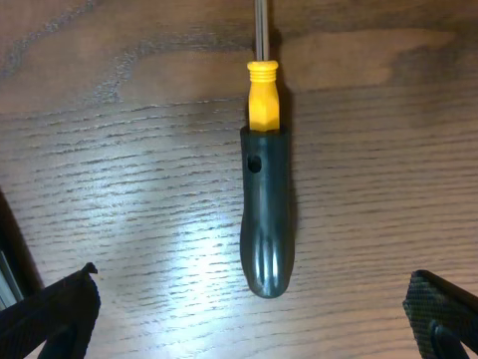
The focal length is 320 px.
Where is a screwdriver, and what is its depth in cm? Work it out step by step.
Location: (266, 222)
Edges: (242, 149), (289, 149)
Apparent span = 289 - 242 = 47 px
True span ≈ 1.7 cm
Distance from the camera = focal length × true span / apparent span = 320 × 1.7 / 47 = 11.6 cm
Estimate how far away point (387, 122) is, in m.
0.128
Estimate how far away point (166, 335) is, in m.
0.180
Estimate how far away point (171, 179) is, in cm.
13.9
